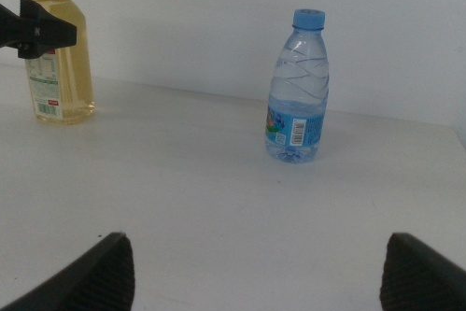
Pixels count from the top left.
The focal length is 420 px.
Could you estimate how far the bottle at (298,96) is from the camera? I'd say 455 mm.
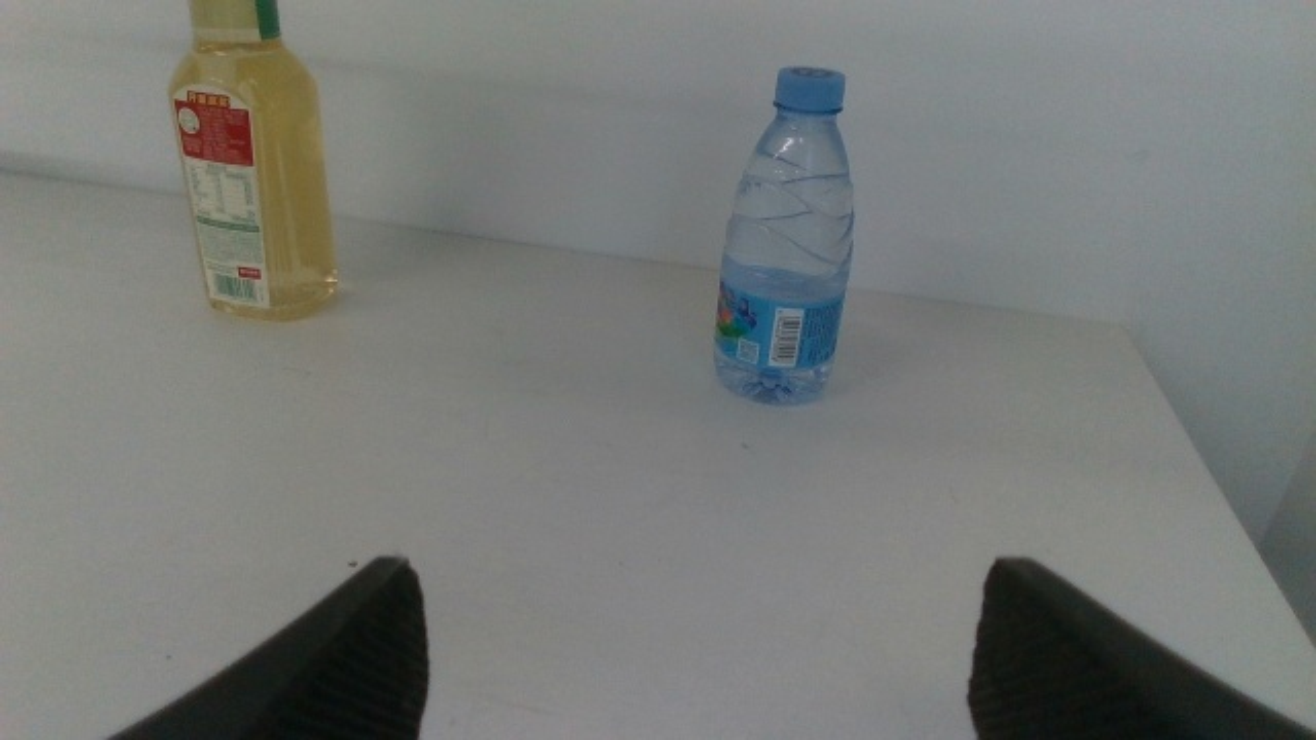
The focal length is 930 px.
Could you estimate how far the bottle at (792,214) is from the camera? I'd say 447 mm.
